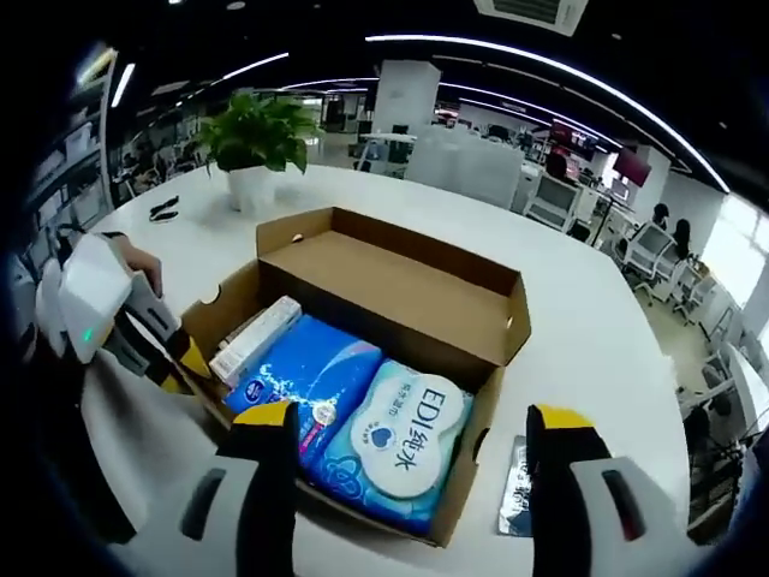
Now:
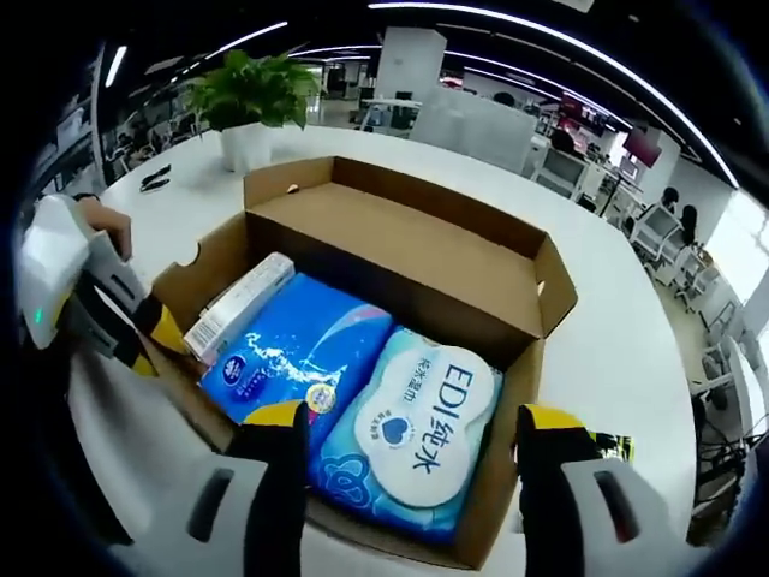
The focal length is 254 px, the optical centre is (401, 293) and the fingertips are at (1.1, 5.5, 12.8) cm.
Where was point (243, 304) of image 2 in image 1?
[260, 339]
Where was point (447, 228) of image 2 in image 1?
[432, 274]
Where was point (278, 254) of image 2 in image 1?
[287, 297]
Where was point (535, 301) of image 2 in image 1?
[502, 334]
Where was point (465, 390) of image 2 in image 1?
[438, 408]
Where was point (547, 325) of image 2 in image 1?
[508, 355]
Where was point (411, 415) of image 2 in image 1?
[394, 426]
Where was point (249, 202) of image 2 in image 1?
[261, 250]
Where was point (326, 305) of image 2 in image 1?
[328, 342]
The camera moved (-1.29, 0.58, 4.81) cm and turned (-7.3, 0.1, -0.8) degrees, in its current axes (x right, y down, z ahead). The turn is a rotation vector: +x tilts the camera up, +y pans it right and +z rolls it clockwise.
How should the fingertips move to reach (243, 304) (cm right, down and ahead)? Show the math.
Same point in image 1: (260, 339)
Lens distortion: too large to triangulate
Depth by eye ~ 17.3 cm
Right of the camera ~ -12.6 cm
Down from the camera ~ 0.9 cm
From the fingertips = (right, down, depth) - fingertips = (-12.6, 0.9, 17.3) - (1.1, 5.5, 12.8) = (-13.7, -4.6, 4.5) cm
Between the fingers? no
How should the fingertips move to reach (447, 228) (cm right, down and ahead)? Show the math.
Same point in image 1: (432, 274)
Lens distortion: too large to triangulate
Depth by eye ~ 27.6 cm
Right of the camera ~ 5.2 cm
Down from the camera ~ -7.2 cm
From the fingertips = (right, down, depth) - fingertips = (5.2, -7.2, 27.6) - (1.1, 5.5, 12.8) = (4.1, -12.7, 14.8) cm
Between the fingers? no
